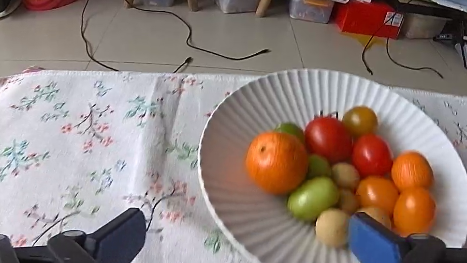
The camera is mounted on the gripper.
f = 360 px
**Question:** Measure the green tomato at pixel (318, 194) for me, longest side.
**Answer:** Approx. 3.5 centimetres

**Question:** Of the white ribbed bowl and the red tomato at pixel (372, 158), which is a longer way from the camera?
**Answer:** The red tomato

**Question:** Ranking the floral cloth at pixel (60, 151) and the green tomato at pixel (318, 194) by distance from the camera, which comes out farther?
**Answer:** The floral cloth

**Question:** Judging from the image, how far is the green tomato at pixel (318, 194) from the floral cloth at pixel (60, 151)?
**Answer:** Approx. 21.2 centimetres

